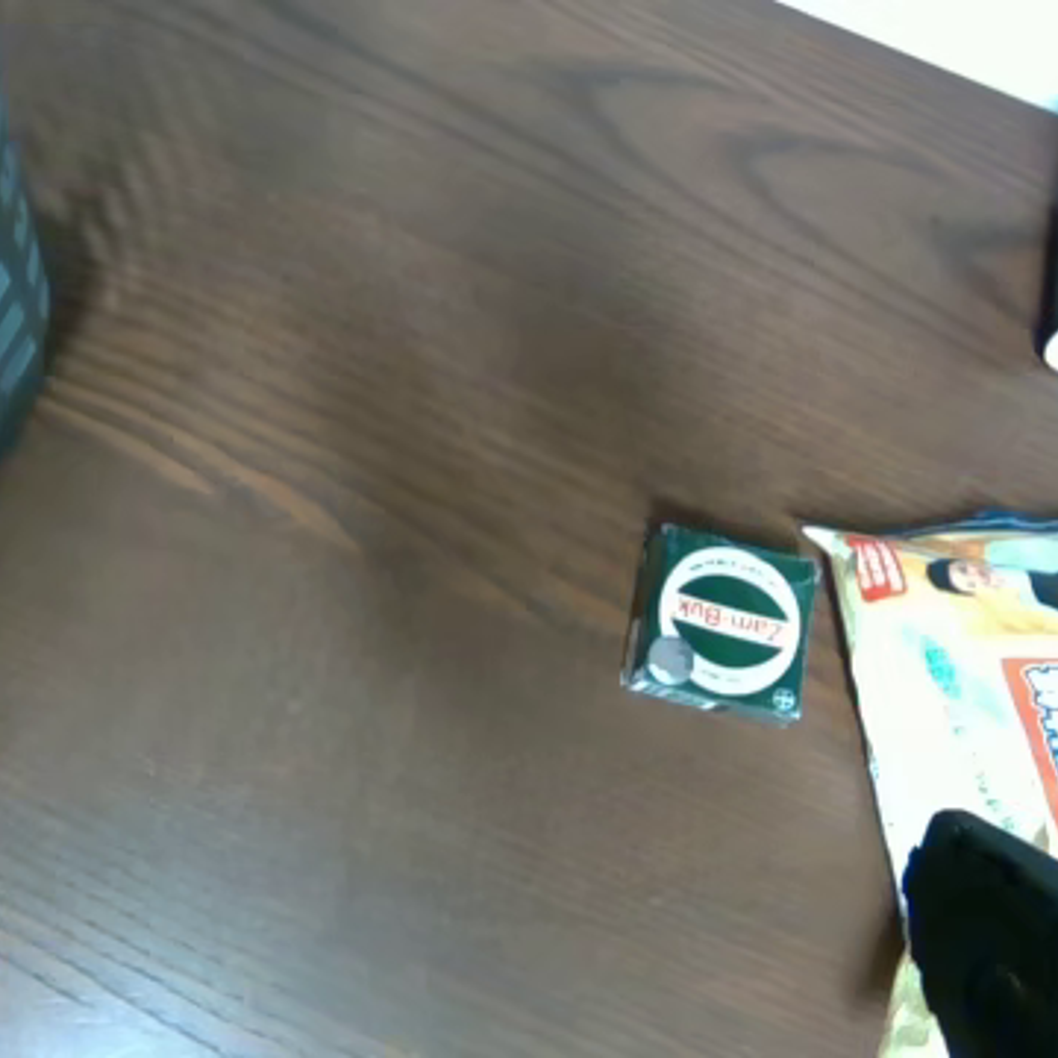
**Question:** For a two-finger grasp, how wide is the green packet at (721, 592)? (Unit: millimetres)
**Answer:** 65 millimetres

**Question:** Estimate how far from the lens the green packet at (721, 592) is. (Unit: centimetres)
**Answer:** 35.9 centimetres

